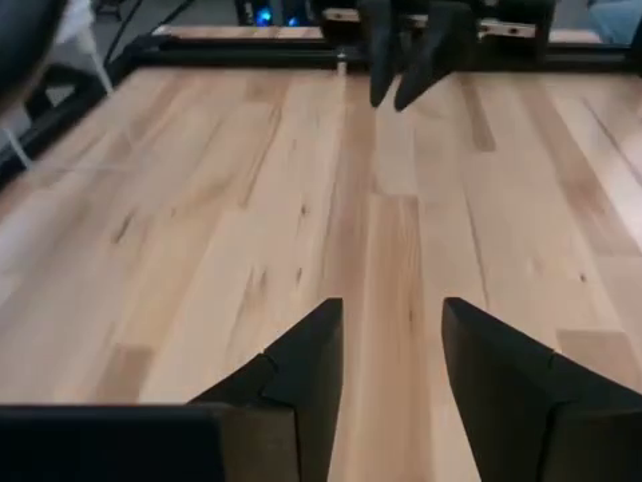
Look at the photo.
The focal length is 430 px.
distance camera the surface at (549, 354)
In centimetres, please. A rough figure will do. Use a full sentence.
The z-distance from the camera to the surface at (549, 354) is 7 cm.
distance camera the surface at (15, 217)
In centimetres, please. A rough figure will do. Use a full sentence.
The z-distance from the camera to the surface at (15, 217) is 41 cm.
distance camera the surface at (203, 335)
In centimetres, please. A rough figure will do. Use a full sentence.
The z-distance from the camera to the surface at (203, 335) is 30 cm.
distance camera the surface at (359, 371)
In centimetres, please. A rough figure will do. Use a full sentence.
The z-distance from the camera to the surface at (359, 371) is 27 cm.
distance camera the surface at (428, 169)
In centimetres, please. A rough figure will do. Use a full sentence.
The z-distance from the camera to the surface at (428, 169) is 43 cm.
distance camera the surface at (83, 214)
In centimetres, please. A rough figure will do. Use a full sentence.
The z-distance from the camera to the surface at (83, 214) is 41 cm.
